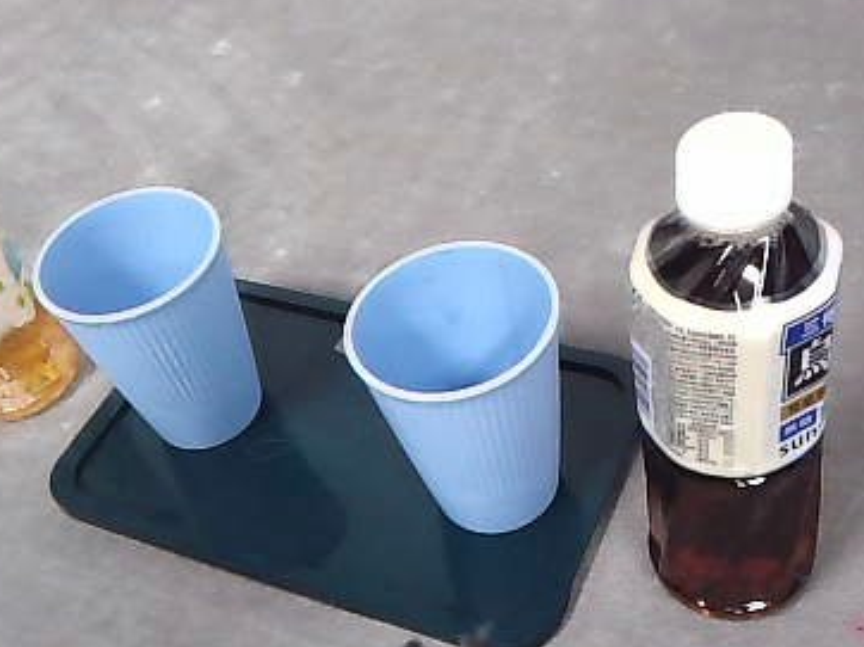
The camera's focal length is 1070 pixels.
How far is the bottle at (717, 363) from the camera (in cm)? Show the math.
True size ≈ 5.7 cm
Endpoints: (634, 356), (827, 373)
Apparent size = √((827 − 634)² + (373 − 356)²) = 194 px
Depth = focal length × true size / apparent size = 1070 × 5.7 / 194 = 31.4 cm
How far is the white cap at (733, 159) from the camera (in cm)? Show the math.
True size ≈ 3.2 cm
Endpoints: (733, 113), (733, 232)
Apparent size = 232 − 113 = 119 px
Depth = focal length × true size / apparent size = 1070 × 3.2 / 119 = 28.8 cm
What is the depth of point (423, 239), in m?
0.595
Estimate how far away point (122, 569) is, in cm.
49.4
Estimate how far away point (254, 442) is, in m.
0.521
